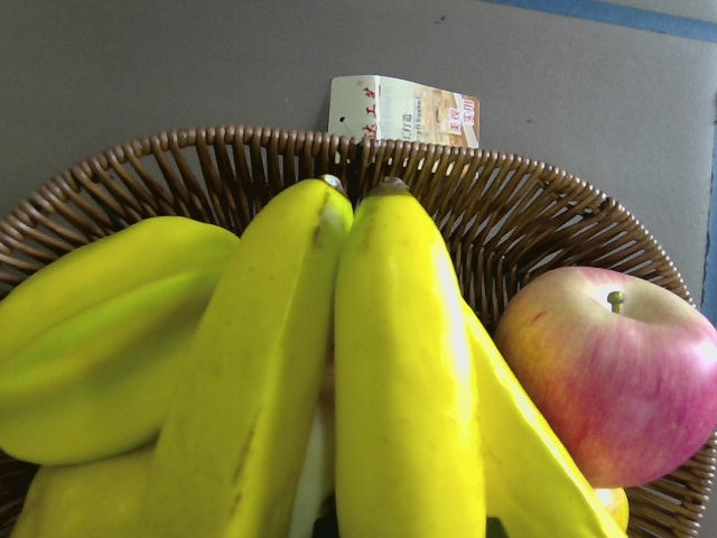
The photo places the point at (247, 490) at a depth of 0.113 metres.
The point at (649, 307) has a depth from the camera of 0.187 metres.
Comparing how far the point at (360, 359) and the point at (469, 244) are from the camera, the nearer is the point at (360, 359).
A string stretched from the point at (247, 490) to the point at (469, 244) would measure 0.157 metres.
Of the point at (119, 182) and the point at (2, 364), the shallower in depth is the point at (2, 364).
